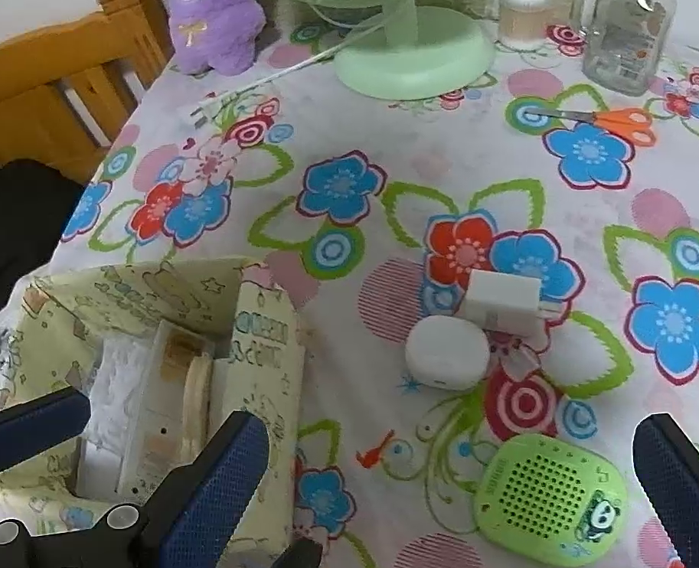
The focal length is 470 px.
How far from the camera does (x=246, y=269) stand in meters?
0.25

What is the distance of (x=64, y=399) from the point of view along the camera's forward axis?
14.5 cm

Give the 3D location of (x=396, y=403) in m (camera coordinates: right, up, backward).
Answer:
(0.029, -0.077, -0.296)

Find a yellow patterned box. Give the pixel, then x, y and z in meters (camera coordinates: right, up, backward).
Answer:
(266,354), at (-0.046, -0.038, -0.254)

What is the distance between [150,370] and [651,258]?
367 mm

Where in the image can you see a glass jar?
(630,24)

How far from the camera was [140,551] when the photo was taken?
6.9cm

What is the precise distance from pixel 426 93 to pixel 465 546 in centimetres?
39.3

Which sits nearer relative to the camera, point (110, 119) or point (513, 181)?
point (513, 181)

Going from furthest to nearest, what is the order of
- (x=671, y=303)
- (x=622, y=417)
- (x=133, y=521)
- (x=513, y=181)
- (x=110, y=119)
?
(x=110, y=119) → (x=513, y=181) → (x=671, y=303) → (x=622, y=417) → (x=133, y=521)

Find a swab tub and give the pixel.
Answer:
(523, 13)

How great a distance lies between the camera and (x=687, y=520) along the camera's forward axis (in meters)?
0.07

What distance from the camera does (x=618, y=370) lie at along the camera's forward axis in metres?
0.27

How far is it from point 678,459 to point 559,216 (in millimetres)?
294

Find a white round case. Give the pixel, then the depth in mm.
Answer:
(446, 354), 284 mm

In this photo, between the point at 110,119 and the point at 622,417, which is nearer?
the point at 622,417

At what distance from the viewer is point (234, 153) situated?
0.45 meters

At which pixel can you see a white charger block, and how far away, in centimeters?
(504,300), 27.5 centimeters

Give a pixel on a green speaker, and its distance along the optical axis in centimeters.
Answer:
[550,499], 23.7 centimeters

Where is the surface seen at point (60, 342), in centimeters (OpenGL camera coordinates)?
(-22.7, -4.3, -31.4)

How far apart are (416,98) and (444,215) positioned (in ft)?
0.49

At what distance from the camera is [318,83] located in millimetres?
484

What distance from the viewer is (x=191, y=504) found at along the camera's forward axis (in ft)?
0.26
